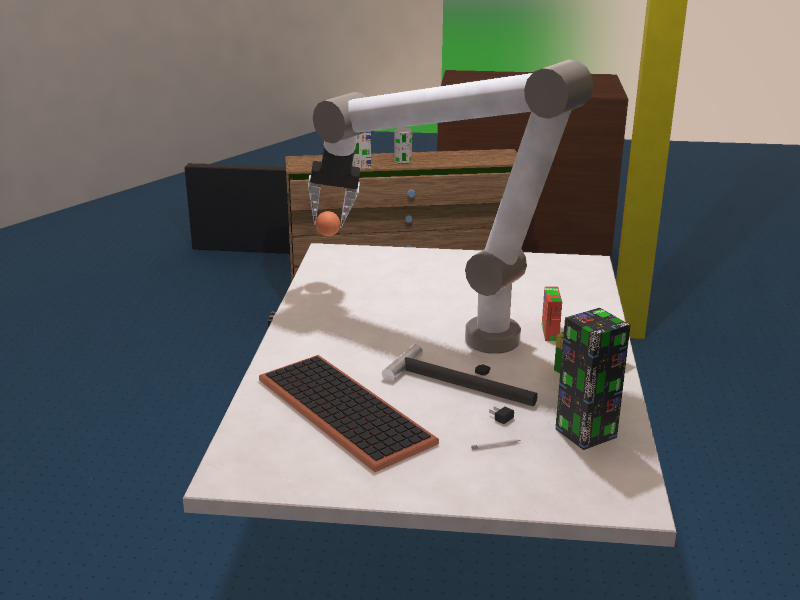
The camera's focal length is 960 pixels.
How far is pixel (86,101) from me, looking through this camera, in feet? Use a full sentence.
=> In camera coordinates, pixel (86,101) has a depth of 15.7 feet.
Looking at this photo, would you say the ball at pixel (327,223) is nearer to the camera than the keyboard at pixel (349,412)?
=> no
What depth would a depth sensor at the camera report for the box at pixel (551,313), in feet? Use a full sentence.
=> In this image, the depth of the box at pixel (551,313) is roughly 6.1 feet.
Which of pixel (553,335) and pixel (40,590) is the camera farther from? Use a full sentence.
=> Of pixel (553,335) and pixel (40,590), the camera is farther from pixel (40,590).
